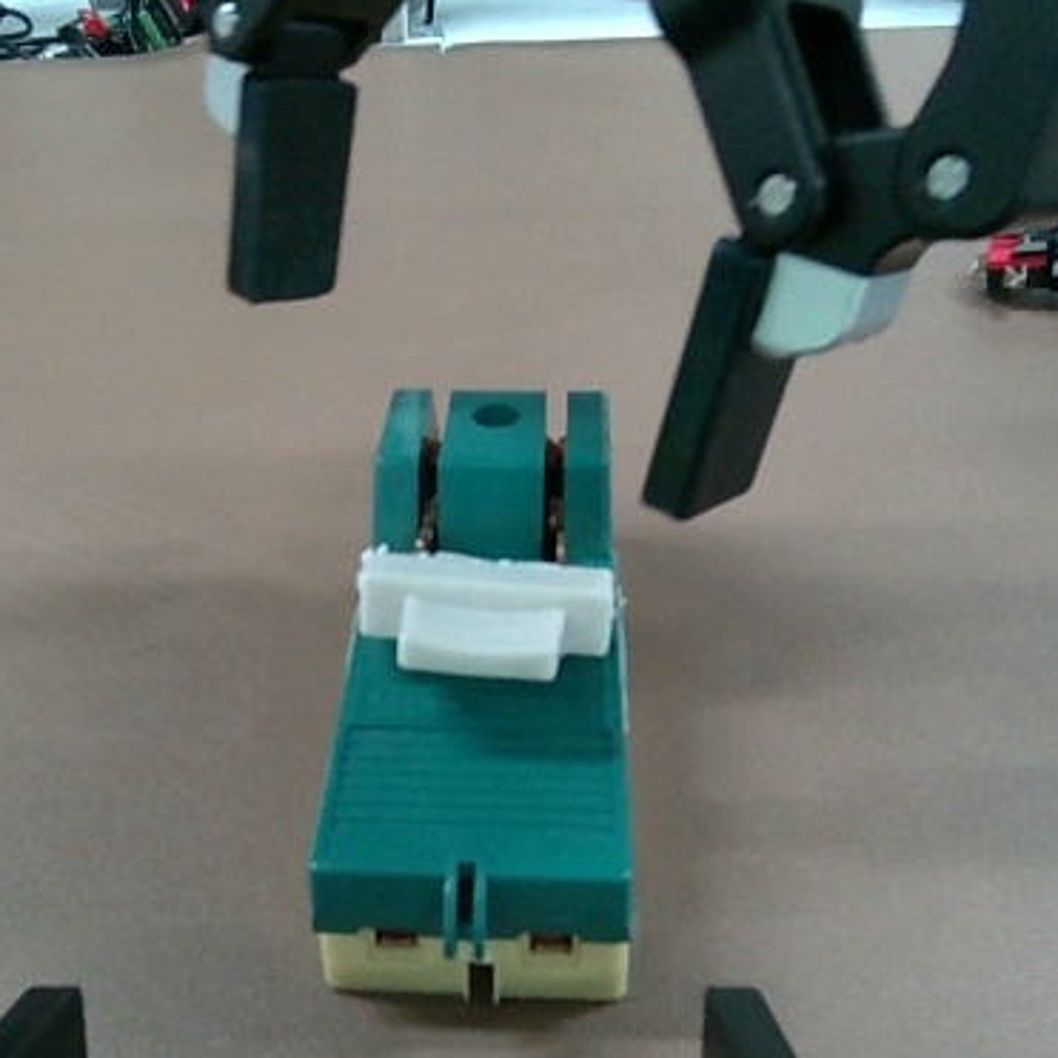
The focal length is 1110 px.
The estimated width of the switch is 4.3 cm.
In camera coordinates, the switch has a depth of 15.9 cm.
